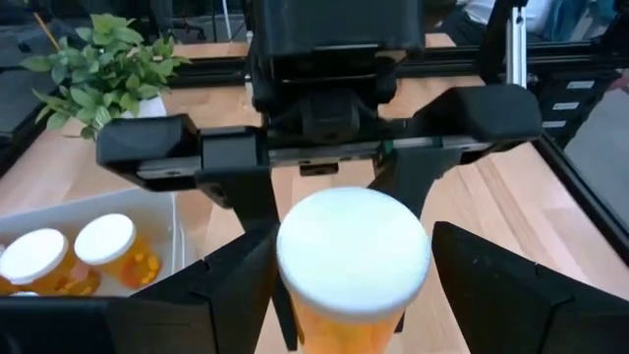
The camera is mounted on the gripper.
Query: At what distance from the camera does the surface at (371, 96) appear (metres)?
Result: approximately 0.148 metres
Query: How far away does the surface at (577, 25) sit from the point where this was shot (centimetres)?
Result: approximately 113.5 centimetres
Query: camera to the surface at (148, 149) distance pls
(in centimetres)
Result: approximately 12.3 centimetres
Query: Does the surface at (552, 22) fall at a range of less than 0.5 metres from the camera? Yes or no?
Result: no
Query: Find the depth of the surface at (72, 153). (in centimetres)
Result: approximately 43.4 centimetres
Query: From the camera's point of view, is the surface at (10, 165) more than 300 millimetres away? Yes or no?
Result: yes
